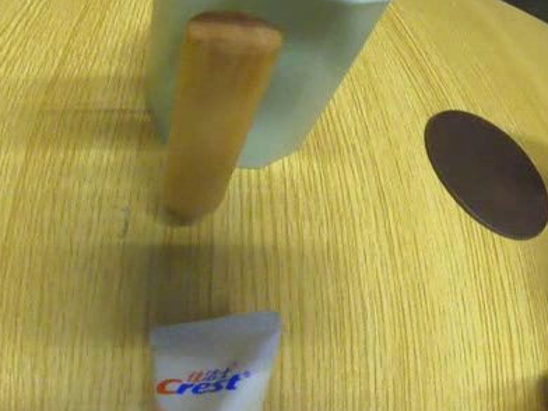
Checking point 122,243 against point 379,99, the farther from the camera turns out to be point 379,99.
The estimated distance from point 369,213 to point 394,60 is 168 millimeters.
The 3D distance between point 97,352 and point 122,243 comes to 54 millimeters.
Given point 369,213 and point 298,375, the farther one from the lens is point 369,213.
